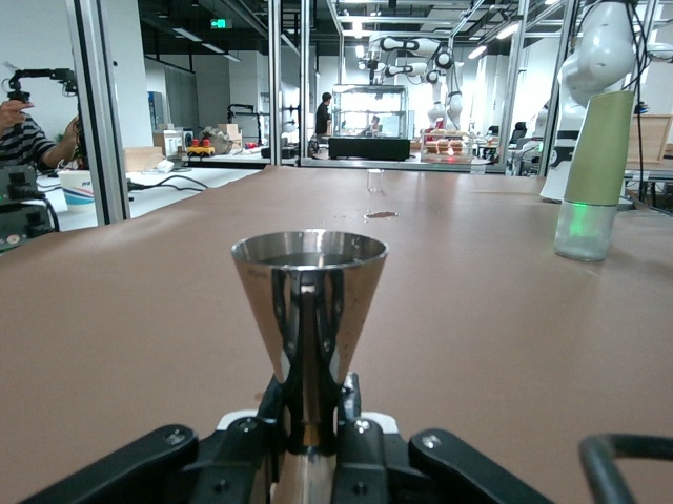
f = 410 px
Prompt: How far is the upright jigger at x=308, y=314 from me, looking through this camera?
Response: 10 cm

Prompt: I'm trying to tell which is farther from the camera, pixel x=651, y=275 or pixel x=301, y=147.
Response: Pixel x=301, y=147

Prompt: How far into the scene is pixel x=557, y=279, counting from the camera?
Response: 53 cm

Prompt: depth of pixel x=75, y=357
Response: 32 cm

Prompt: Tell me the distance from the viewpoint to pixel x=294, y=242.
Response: 14 cm

